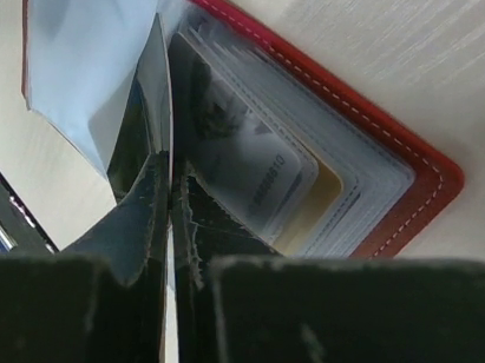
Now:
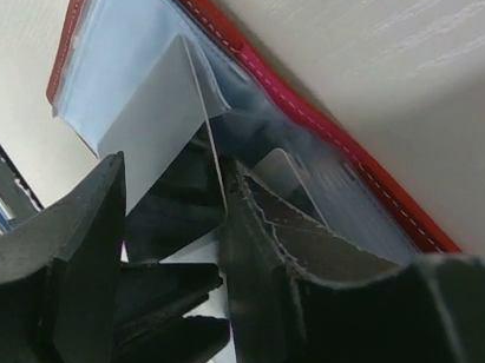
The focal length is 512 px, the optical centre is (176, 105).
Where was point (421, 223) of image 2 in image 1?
[335, 91]
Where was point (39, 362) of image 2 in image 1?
on the gripper
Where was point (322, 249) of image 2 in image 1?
on the gripper
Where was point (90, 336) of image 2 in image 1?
on the gripper
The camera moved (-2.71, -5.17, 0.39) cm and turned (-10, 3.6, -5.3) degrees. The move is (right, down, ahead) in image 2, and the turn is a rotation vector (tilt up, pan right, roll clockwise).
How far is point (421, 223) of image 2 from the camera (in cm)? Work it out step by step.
Same point in image 1: (335, 91)
Lens distortion: small
Without the rotation = (335, 91) rotated by (10, -3.6, 5.3) degrees = (308, 15)
Disparity in y = 15 − 223 = -208 px
Pixels from centre = 15 − 105 = -90 px
Depth = (focal length × move down − pixels from centre × move ahead) ÷ disparity = (512 × (-5.17) − (-90) × 0.39) ÷ (-208) = (-2647.04 − (-35.1)) ÷ (-208) = -2611.94 ÷ (-208) = 12.6 cm
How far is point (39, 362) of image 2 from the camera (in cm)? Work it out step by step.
Same point in image 1: it moves with the camera, so can't triangulate
Estimated depth ≈ 6.2 cm
